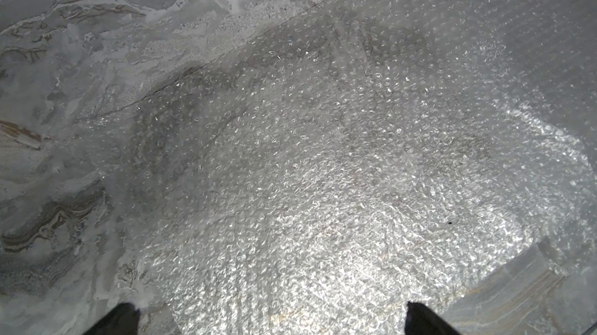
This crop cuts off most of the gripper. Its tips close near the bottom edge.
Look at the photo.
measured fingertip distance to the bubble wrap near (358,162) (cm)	20.3
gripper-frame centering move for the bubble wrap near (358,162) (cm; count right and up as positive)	(8.2, -3.1)
